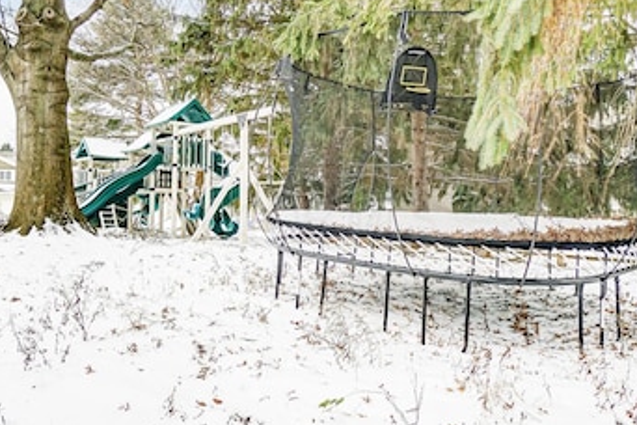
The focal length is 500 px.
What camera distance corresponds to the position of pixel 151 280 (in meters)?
4.77

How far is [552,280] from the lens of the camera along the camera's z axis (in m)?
3.25

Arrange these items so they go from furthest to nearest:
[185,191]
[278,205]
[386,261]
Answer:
[185,191] → [278,205] → [386,261]

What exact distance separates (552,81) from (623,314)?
311 centimetres

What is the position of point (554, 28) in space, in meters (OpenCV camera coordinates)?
(1.23, -0.95, 2.62)

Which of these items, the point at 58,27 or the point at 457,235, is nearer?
the point at 457,235

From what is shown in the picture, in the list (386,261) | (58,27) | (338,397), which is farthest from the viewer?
(58,27)

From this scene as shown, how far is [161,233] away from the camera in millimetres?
10534

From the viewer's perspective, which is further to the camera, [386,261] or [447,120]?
[447,120]

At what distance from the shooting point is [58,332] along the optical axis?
305cm

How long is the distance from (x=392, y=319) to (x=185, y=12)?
1286 cm

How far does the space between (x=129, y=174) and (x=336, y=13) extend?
782 centimetres

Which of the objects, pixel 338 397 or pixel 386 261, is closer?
pixel 338 397

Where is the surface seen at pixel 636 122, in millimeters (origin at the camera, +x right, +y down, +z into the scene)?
(2934, -831, 4631)

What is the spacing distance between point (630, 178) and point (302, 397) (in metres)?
4.89

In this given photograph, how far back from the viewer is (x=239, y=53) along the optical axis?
10274mm

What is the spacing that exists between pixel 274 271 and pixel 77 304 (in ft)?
7.90

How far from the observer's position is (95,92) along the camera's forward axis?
56.9ft

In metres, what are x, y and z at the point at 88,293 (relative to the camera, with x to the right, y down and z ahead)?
(-1.87, 0.66, 4.06)

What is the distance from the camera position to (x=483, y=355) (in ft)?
10.8

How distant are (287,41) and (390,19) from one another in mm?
1287

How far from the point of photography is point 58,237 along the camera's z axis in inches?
265

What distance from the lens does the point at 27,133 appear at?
7.39 metres
